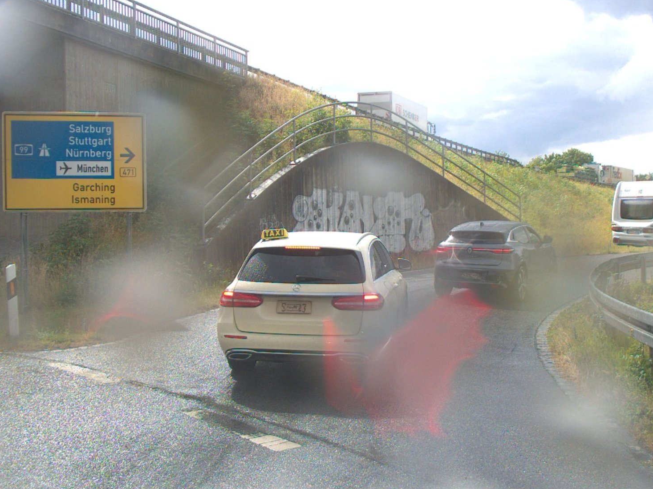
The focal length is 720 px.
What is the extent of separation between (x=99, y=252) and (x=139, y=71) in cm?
683

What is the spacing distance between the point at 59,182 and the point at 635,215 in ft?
61.2

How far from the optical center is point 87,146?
1366 cm

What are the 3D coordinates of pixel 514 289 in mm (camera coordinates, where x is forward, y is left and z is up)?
(13739, -3612, -815)

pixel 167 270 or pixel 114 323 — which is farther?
pixel 167 270

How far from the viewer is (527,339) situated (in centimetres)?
1007

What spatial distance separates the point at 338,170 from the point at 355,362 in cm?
1522

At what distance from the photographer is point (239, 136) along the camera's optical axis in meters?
21.5

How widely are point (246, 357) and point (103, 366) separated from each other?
7.84 ft

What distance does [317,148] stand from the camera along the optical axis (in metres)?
21.5

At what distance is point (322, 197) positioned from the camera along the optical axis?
2089 centimetres

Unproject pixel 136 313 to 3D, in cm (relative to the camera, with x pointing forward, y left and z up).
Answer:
(1350, 353, -122)

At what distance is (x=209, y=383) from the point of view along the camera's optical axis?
687 cm

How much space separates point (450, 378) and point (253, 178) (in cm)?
1207

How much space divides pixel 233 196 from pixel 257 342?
1250 centimetres

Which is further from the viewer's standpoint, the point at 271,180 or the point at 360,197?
the point at 360,197

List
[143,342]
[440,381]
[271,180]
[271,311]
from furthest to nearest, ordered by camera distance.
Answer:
[271,180] → [143,342] → [440,381] → [271,311]

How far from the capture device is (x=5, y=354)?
31.9 feet

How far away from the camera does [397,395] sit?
6680mm

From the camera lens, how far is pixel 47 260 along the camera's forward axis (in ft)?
52.5

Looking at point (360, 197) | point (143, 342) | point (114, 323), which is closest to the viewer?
point (143, 342)

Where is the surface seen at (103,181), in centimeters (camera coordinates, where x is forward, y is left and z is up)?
(1372, 423, 115)

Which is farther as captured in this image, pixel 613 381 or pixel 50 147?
pixel 50 147
